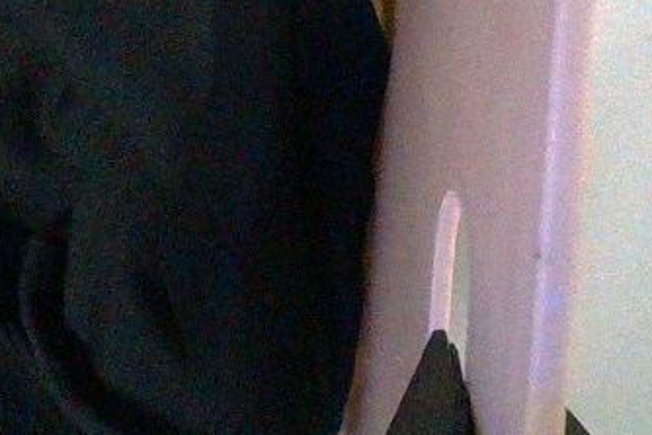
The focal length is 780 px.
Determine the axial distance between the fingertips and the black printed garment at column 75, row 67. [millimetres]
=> 127 millimetres
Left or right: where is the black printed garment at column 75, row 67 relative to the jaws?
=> left
